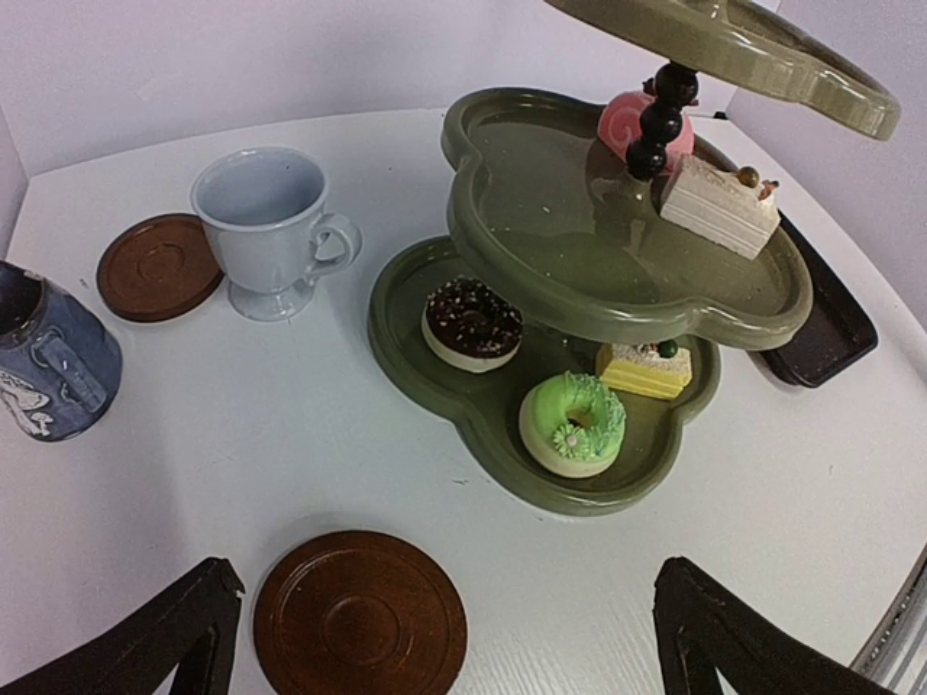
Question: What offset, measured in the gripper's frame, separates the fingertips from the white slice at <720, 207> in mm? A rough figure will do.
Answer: Right: 151 mm / up: 52 mm / forward: 185 mm.

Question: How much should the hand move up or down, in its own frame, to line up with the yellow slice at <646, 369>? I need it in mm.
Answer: Down: 69 mm.

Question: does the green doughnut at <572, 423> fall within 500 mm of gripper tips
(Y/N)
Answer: Y.

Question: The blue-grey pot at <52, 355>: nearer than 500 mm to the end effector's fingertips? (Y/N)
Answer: Y.

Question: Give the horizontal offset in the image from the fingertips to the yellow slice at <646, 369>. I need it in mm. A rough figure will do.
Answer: Right: 137 mm.

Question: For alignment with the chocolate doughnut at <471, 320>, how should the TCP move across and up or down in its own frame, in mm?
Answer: Right: 15 mm / down: 40 mm.

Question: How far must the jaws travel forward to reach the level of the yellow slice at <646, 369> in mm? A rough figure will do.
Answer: 222 mm.

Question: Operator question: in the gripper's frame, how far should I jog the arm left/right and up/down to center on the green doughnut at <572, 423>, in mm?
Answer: Right: 79 mm / down: 90 mm.

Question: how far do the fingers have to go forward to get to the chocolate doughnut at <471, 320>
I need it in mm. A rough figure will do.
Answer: 238 mm.

